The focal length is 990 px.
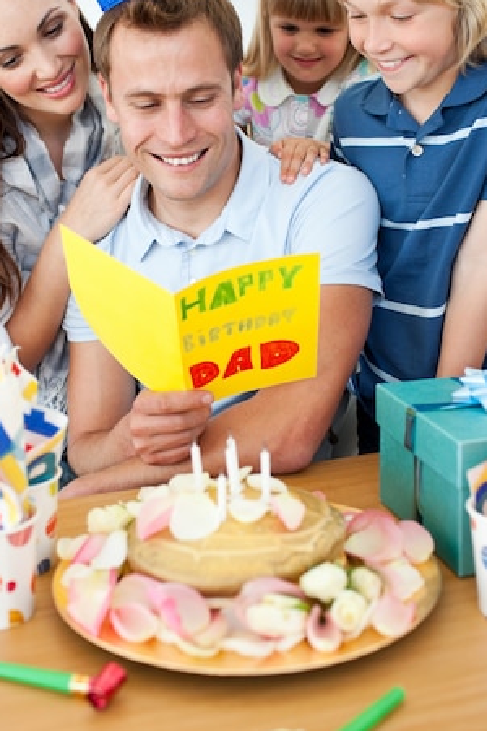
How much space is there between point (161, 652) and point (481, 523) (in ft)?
0.94

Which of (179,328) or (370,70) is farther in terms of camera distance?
(370,70)

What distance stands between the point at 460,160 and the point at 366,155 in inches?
6.5

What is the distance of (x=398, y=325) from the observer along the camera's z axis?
1.53 metres

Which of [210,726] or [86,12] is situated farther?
[86,12]

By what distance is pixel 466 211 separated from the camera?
1.42m

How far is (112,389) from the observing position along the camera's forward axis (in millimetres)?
1462

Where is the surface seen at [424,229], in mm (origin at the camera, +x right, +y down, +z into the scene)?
(264, -198, 1447)

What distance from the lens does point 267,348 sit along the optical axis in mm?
1064

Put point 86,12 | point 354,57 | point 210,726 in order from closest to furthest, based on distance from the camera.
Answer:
point 210,726, point 354,57, point 86,12

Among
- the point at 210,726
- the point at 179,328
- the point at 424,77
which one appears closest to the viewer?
the point at 210,726

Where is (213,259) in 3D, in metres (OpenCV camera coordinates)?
(-0.04, -0.16, 1.45)

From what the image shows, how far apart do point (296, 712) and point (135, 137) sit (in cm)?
84

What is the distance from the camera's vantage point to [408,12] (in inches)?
53.9

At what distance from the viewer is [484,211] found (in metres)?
1.42

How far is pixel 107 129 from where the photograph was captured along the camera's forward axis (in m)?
1.69

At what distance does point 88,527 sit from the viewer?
3.29 feet

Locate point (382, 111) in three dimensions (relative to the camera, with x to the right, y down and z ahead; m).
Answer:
(0.21, -0.39, 1.51)

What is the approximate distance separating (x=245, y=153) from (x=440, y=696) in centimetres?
90

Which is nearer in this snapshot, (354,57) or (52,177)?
(52,177)

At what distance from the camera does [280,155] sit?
1.49 meters

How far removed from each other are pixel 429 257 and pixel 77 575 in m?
0.78

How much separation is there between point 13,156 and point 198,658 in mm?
1039
